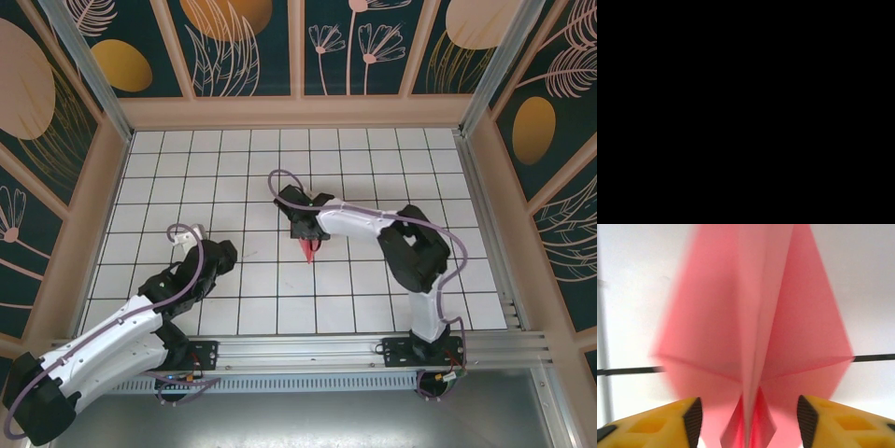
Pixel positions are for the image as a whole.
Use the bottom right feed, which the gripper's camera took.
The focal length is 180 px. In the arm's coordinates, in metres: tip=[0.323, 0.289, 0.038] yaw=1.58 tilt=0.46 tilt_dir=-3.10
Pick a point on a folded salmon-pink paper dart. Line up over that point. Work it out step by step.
Folded salmon-pink paper dart: pixel (755, 317)
Where the gripper would land: (750, 389)
Offset right in the picture ~ 0.004 m
Offset up in the picture ~ 0.047 m
Picture right, in the arm's axes = (cos(yaw), sin(yaw)) = (cos(1.58), sin(1.58)) = (-0.009, 1.000)
Picture up, in the arm's axes = (-sin(yaw), cos(yaw)) = (-1.000, -0.009)
Move = offset right * picture right + offset up * picture up = 0.004 * (-0.009, 1.000) + 0.047 * (-1.000, -0.009) = (-0.047, 0.004) m
New position = tip + move = (0.323, 0.289) + (-0.047, 0.004) = (0.276, 0.293) m
Length of the move = sqrt((-0.047)**2 + 0.004**2) = 0.047 m
Already lined up (within 0.02 m)? 0.047 >= 0.02, so no
